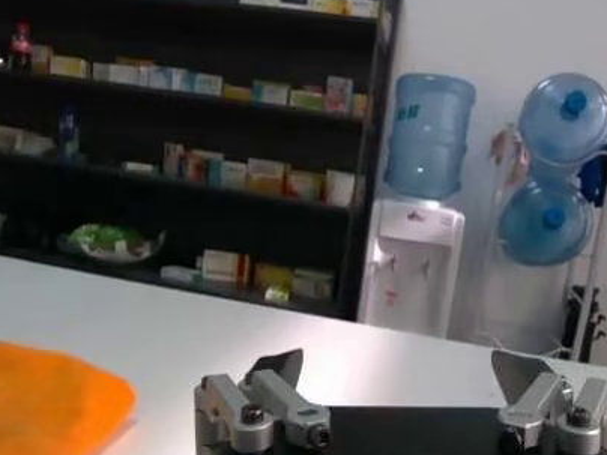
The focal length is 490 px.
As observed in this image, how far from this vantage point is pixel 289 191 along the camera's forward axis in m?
1.94

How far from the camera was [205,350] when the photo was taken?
0.55 meters

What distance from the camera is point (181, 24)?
6.610 ft

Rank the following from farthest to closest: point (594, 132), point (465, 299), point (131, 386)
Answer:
point (465, 299) > point (594, 132) > point (131, 386)

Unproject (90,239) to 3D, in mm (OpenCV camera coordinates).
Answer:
(-801, 49, 2015)

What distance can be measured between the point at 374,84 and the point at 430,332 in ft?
2.80

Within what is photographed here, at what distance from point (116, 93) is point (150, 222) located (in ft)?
1.76

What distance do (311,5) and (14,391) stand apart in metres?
1.61

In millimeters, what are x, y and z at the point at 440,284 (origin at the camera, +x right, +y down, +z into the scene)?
(450, 186, 1558)

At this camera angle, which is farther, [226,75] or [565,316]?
[226,75]

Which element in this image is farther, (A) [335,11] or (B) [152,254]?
(B) [152,254]

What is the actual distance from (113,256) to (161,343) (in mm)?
1512

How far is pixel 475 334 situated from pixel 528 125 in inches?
33.54

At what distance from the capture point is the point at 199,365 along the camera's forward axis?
51.9 cm

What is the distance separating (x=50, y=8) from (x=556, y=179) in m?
2.08

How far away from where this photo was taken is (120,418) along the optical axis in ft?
1.32

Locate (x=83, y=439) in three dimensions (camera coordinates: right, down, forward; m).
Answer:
(-0.152, 0.149, 0.363)

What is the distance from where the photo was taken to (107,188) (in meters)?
2.22

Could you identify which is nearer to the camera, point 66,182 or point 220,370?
point 220,370

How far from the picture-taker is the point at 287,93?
6.012 ft

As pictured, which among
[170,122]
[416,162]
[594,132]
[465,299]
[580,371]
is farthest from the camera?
[170,122]

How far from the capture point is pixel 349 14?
165.4cm

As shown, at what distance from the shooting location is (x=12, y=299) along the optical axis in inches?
25.83
